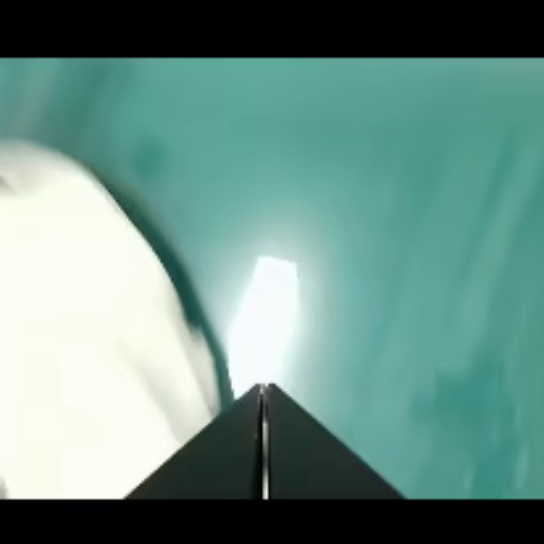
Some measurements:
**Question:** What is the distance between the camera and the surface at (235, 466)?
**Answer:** 11.4 cm

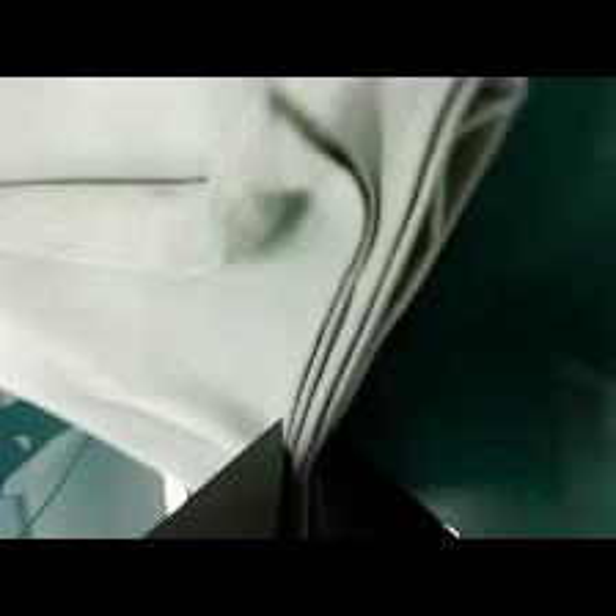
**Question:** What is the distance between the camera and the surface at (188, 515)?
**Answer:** 11.1 cm

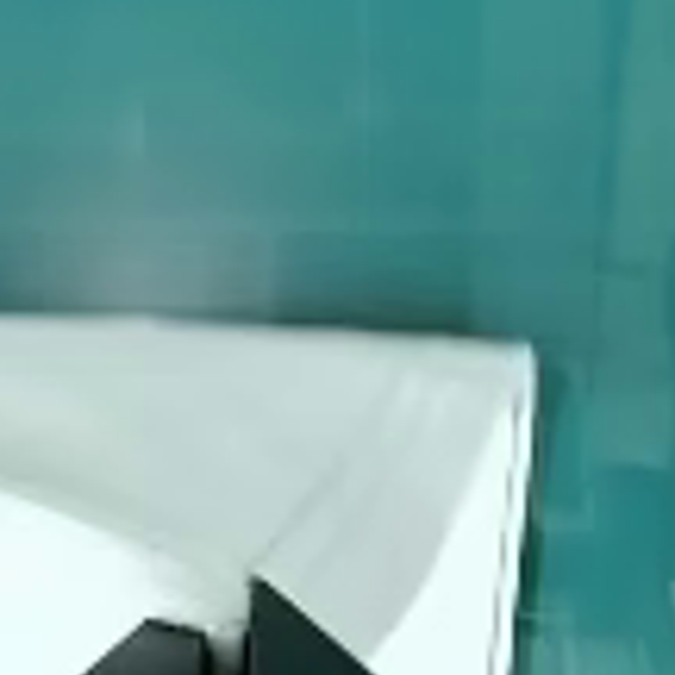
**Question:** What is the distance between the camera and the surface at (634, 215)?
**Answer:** 33.5 cm

